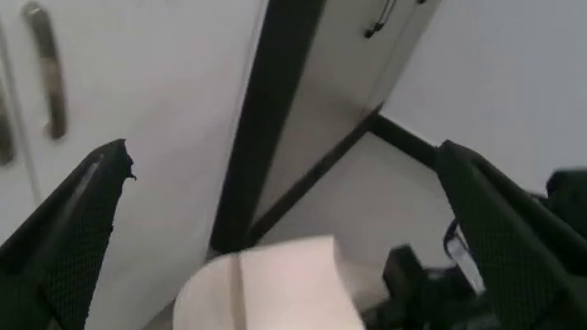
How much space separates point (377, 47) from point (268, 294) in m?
0.739

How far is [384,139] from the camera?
147.6 centimetres

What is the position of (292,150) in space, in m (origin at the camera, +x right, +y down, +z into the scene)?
(-0.004, -0.028, 0.811)

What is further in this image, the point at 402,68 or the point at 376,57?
the point at 402,68

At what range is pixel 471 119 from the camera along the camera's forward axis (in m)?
1.295

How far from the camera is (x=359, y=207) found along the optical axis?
48.90 inches

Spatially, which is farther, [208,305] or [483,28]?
[483,28]

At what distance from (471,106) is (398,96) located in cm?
22.3

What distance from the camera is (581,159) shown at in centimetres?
118.3

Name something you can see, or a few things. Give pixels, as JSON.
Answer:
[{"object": "handles", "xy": [45, 69]}]

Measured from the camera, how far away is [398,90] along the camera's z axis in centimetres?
138.2

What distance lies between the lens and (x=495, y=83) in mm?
1222

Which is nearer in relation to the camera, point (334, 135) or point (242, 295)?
point (242, 295)

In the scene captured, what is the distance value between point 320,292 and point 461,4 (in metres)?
1.112

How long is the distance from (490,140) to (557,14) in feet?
1.225

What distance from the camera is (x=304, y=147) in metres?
0.872

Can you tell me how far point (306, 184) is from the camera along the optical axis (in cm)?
114.8

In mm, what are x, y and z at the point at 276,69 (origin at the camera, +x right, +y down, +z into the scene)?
(-26, -134, 580)
